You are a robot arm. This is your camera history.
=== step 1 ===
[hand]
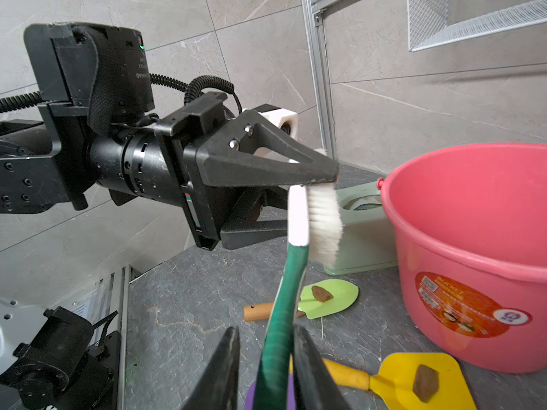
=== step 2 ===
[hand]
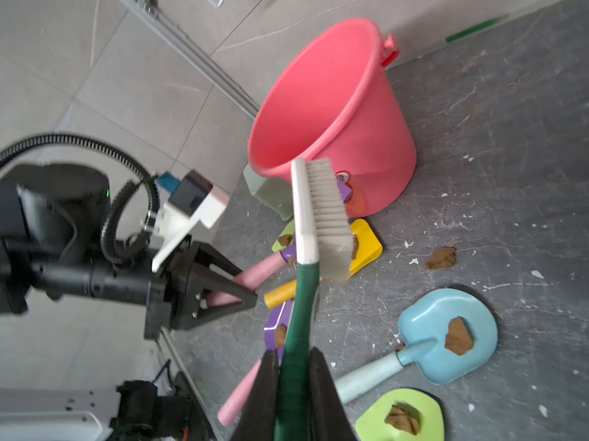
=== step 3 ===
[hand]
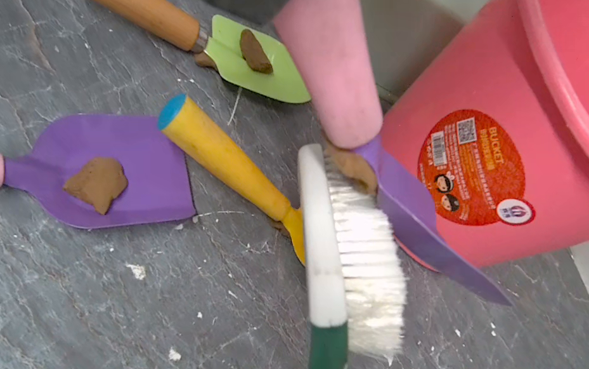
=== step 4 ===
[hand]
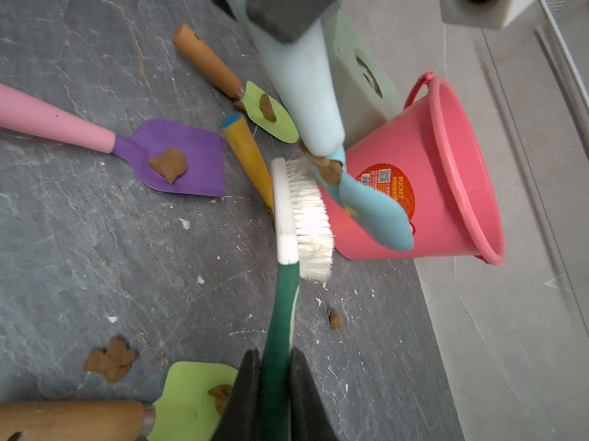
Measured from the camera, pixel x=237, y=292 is 25 centimetres away.
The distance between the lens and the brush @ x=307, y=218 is 12 centimetres.
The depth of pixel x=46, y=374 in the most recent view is 14 centimetres.
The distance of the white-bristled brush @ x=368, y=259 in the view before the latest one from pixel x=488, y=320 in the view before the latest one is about 34 centimetres.
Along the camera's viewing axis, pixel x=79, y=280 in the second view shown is 22 centimetres out.
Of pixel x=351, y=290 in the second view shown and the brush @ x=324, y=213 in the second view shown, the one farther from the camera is pixel x=351, y=290 in the second view shown.
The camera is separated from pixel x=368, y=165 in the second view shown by 29 centimetres.
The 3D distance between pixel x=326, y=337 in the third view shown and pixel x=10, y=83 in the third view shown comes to 25 centimetres.
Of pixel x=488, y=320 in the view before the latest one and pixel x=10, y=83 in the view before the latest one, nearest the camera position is pixel x=10, y=83 in the view before the latest one.
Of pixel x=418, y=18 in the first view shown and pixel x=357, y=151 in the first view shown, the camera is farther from pixel x=357, y=151 in the first view shown.
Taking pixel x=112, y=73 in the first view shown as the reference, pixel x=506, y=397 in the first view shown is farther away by 10 centimetres.
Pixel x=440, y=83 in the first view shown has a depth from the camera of 47 centimetres.
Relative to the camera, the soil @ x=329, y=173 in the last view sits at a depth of 11 centimetres.
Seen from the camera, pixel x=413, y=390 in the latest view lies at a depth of 45 centimetres.
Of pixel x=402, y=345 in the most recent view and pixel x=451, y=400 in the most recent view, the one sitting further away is pixel x=451, y=400 in the most recent view.
